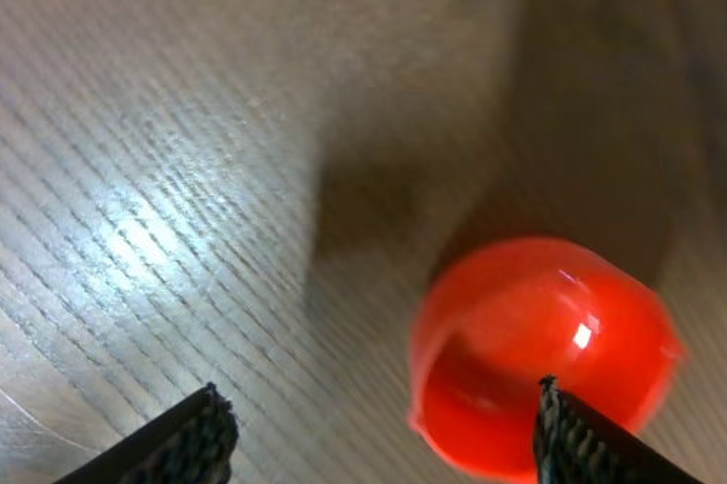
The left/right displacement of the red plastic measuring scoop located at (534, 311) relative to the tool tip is 4.4 centimetres right.
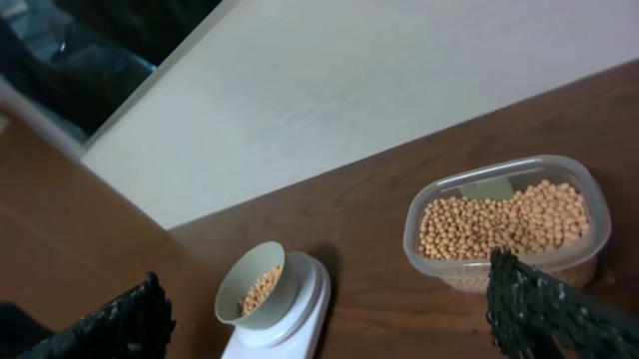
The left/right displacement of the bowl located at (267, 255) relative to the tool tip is 7.4 centimetres left.
